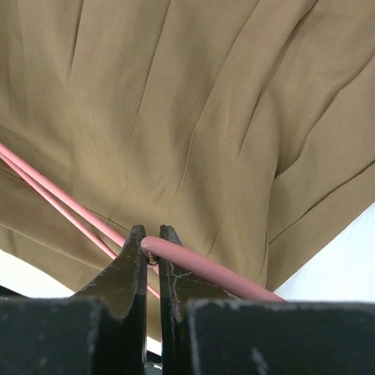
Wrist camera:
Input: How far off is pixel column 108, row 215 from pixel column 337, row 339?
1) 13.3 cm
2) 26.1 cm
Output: 2) 26.1 cm
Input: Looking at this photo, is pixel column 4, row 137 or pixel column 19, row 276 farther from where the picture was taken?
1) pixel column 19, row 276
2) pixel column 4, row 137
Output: 1) pixel column 19, row 276
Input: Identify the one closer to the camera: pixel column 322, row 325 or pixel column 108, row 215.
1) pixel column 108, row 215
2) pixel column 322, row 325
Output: 2) pixel column 322, row 325
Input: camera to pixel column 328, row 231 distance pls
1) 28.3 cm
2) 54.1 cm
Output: 1) 28.3 cm
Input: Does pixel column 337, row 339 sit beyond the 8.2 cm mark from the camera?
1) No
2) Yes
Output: 1) No
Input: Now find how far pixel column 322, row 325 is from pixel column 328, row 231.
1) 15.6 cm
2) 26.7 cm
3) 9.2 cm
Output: 2) 26.7 cm
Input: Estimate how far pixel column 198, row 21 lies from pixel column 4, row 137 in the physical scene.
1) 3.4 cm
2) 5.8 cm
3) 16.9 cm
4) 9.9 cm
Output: 3) 16.9 cm
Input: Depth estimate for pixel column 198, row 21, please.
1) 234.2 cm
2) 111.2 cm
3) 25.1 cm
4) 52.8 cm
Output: 3) 25.1 cm
